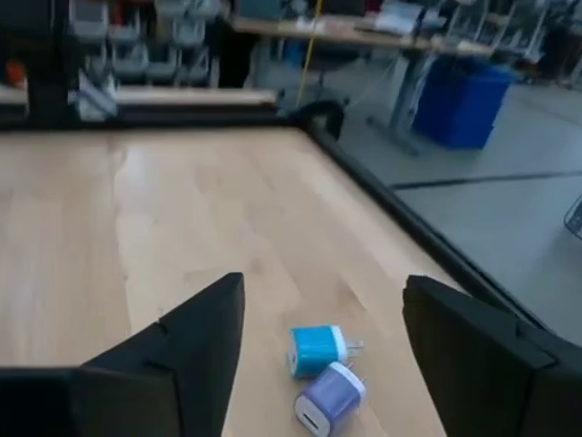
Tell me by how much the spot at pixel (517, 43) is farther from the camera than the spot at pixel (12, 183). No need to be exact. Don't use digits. Four hundred eighty-five centimetres
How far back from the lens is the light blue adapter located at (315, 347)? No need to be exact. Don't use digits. Twenty-six centimetres
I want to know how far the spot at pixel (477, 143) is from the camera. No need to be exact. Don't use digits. Three hundred twenty-eight centimetres
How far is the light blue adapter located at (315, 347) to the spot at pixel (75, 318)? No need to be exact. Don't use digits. Eighteen centimetres
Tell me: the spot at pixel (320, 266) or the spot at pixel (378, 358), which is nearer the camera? The spot at pixel (378, 358)
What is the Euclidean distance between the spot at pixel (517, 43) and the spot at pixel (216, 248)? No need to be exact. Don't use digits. Six hundred twenty-three centimetres
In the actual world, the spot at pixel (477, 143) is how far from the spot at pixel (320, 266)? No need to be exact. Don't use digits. Three hundred thirty-four centimetres
